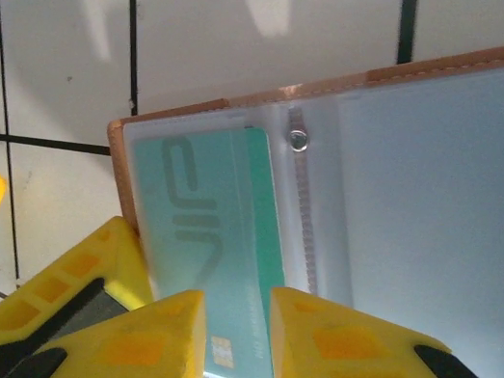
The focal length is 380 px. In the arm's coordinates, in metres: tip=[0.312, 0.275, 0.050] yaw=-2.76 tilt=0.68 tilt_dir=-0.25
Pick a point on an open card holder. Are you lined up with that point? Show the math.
Open card holder: at (421, 183)
Where the gripper would land if lowered vertically: (284, 274)
Offset right in the image ≈ 0.036 m
Offset up in the image ≈ 0.029 m
Image right, in the arm's axes = (cos(yaw), sin(yaw)) = (cos(-2.76), sin(-2.76)) = (-0.928, -0.372)
Image up, in the arm's axes = (-sin(yaw), cos(yaw)) = (0.372, -0.928)
Move = offset right · image right + offset up · image up = 0.036 · (-0.928, -0.372) + 0.029 · (0.372, -0.928) = (-0.023, -0.040) m
Target = tip + move = (0.312, 0.275) + (-0.023, -0.040) = (0.289, 0.235) m
Distance to move = √((-0.023)² + (-0.040)²) = 0.046 m
Lined up (within 0.02 m)? 0.046 ≥ 0.02, so no
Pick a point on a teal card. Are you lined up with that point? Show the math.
Teal card: at (209, 230)
Where the gripper would land if lowered vertically: (284, 274)
Offset right in the image ≈ -0.026 m
Offset up in the image ≈ 0.010 m
Image right, in the arm's axes = (cos(yaw), sin(yaw)) = (cos(-2.76), sin(-2.76)) = (-0.928, -0.372)
Image up, in the arm's axes = (-sin(yaw), cos(yaw)) = (0.372, -0.928)
Move = offset right · image right + offset up · image up = -0.026 · (-0.928, -0.372) + 0.010 · (0.372, -0.928) = (0.028, 0.000) m
Target = tip + move = (0.312, 0.275) + (0.028, 0.000) = (0.340, 0.275) m
Distance to move = √(0.028² + 0.000²) = 0.028 m
Lined up (within 0.02 m)? 0.028 ≥ 0.02, so no
